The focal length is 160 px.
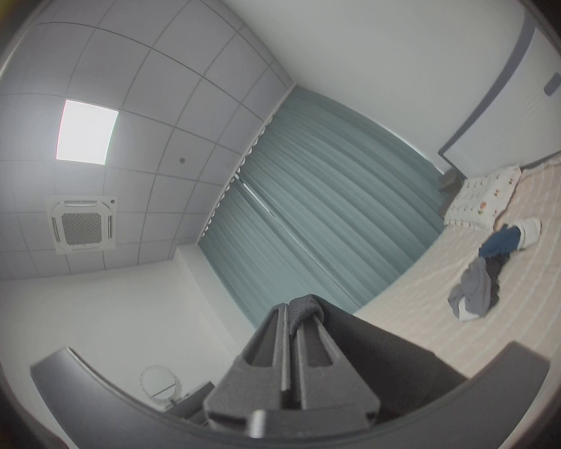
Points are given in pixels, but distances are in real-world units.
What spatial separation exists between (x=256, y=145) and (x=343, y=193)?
1.483 meters

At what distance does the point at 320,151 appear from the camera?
1.814 m

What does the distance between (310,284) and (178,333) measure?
2.158 metres

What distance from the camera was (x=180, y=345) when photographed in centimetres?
183.6

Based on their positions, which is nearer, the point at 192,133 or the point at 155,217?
the point at 192,133

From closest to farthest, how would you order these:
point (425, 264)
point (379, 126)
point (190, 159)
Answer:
point (425, 264) < point (379, 126) < point (190, 159)

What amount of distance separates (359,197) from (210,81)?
2041 millimetres

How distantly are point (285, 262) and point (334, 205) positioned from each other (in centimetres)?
95.6

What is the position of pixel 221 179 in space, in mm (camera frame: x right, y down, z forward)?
(-943, -708, 2444)

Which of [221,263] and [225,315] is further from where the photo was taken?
[221,263]

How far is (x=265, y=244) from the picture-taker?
88.63 inches

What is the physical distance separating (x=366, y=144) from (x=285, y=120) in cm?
116.3

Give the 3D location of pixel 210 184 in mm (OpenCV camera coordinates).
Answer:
(-1088, -618, 2346)

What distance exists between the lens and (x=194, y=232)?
2837 millimetres

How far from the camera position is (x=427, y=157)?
118.9cm

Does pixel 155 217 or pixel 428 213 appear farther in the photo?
pixel 155 217

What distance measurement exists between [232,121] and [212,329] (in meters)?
3.153

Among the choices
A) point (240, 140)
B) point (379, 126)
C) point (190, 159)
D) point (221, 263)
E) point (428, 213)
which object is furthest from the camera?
point (221, 263)

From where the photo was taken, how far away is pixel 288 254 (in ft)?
6.823

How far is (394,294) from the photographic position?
1.034 meters

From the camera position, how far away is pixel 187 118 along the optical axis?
1.407 m

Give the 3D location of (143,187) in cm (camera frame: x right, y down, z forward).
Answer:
(-168.0, -43.5, 158.4)

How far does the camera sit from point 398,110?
38.75 inches
